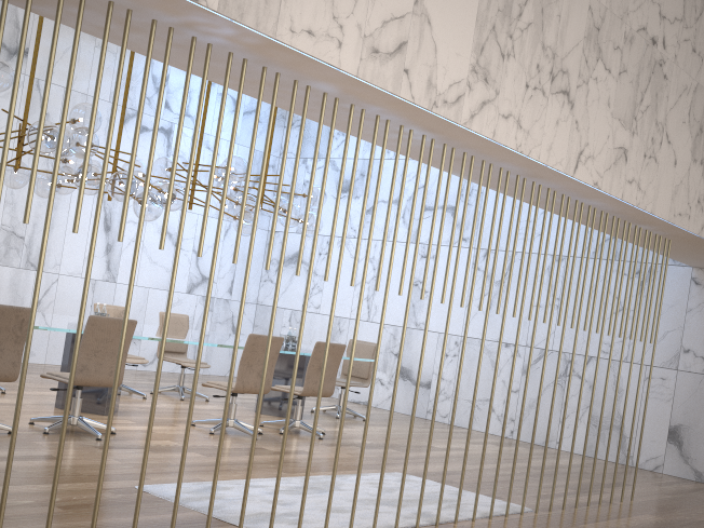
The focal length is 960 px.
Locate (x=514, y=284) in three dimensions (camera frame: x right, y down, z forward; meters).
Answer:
(2.20, 0.28, 13.19)

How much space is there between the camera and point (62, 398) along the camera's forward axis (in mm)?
8895

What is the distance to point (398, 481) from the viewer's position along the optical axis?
7847mm

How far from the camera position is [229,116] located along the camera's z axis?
15.2 m

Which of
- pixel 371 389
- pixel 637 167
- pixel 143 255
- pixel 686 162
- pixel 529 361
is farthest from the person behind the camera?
pixel 143 255

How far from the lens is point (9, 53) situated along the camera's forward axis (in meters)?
12.0

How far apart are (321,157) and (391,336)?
3288 mm

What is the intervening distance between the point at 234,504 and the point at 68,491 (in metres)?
1.03

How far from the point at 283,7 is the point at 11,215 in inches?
349

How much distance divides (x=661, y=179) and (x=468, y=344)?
5744 mm

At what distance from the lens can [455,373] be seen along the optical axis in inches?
534

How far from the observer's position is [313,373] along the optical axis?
9.75 m

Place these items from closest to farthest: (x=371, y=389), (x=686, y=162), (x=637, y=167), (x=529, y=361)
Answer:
(x=371, y=389) < (x=529, y=361) < (x=637, y=167) < (x=686, y=162)

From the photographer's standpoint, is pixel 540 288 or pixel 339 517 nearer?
pixel 339 517

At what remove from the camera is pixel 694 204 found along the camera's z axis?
879 centimetres

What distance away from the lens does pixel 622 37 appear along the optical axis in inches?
287

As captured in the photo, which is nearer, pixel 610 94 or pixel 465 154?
pixel 465 154

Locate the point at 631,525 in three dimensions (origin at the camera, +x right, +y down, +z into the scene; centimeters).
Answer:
(220, 207, 769)

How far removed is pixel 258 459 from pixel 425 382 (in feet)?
20.3

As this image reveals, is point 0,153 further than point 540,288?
Yes

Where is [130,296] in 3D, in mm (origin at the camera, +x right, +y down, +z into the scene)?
(-984, 143, 4189)

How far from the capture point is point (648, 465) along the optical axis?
1177cm

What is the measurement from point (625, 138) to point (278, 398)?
5.32 m
